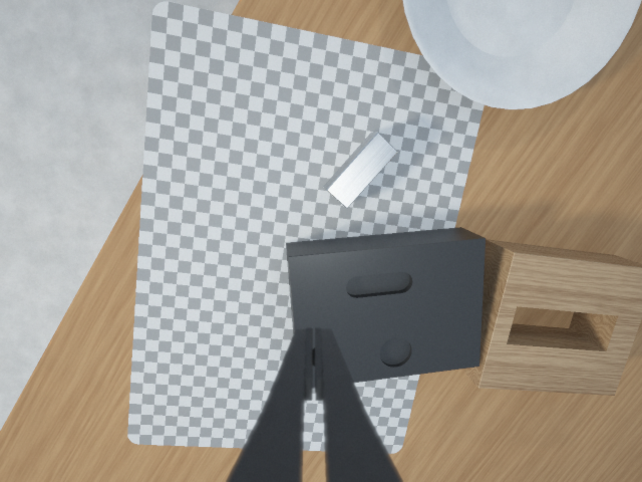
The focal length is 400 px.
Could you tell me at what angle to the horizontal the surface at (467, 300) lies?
0°.
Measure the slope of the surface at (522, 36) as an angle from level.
0°.
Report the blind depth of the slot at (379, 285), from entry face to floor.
0.007m.
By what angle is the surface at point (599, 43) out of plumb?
62°.
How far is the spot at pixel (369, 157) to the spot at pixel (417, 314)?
0.137m.
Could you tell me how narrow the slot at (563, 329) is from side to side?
0.036m.
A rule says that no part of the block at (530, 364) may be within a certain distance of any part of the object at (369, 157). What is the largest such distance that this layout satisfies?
0.125m.
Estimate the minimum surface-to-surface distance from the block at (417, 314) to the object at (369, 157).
0.030m.
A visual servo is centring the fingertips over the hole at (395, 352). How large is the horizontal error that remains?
0.142m.
